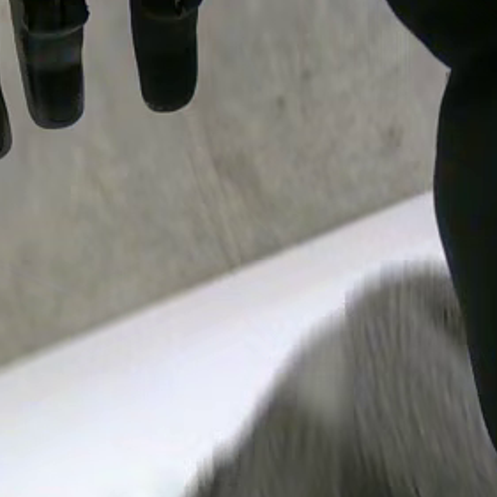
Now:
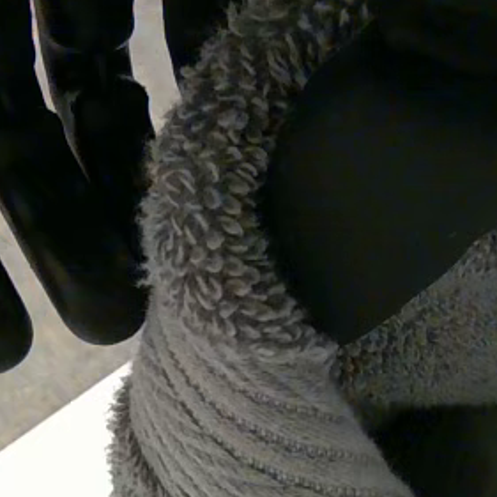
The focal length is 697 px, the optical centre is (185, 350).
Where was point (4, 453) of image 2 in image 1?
out of view
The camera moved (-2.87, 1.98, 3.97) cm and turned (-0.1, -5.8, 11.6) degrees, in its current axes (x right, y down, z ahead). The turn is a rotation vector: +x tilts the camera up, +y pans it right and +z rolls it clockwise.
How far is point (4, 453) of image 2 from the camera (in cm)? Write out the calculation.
In image 1: out of view, so can't triangulate
Depth by eye ≈ 68.9 cm
